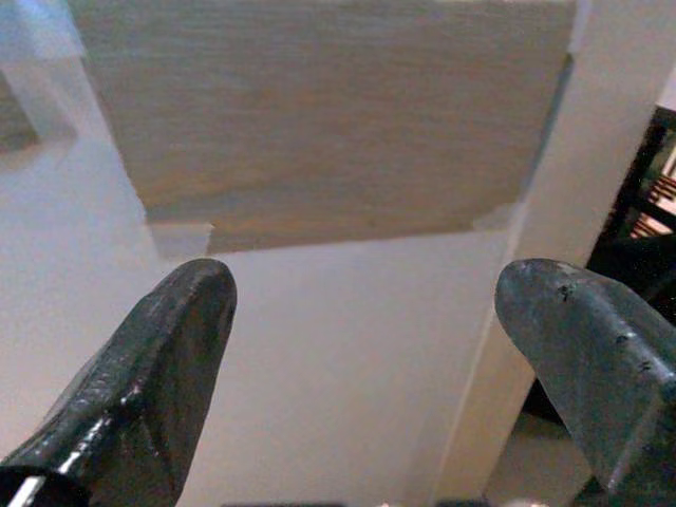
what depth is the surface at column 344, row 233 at 366 mm
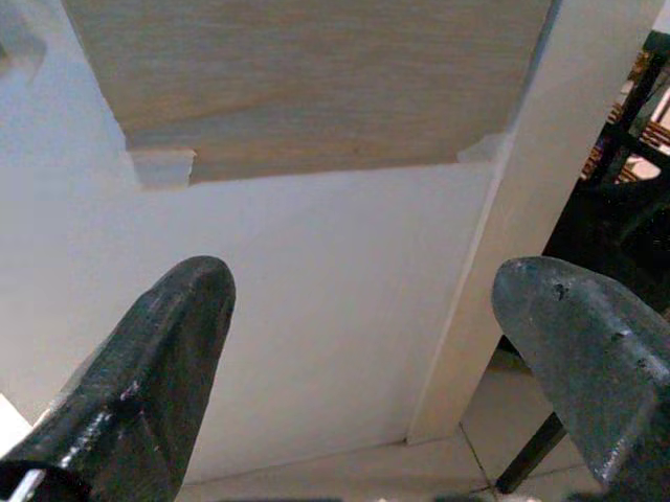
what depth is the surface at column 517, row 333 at 95 mm
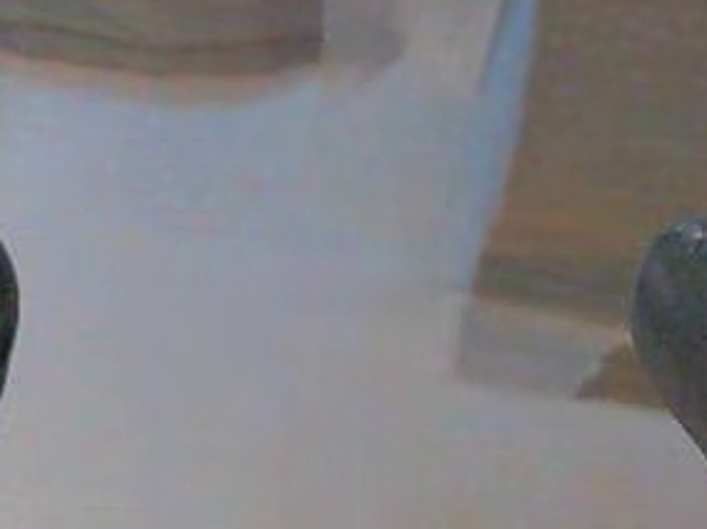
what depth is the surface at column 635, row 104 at 248 mm
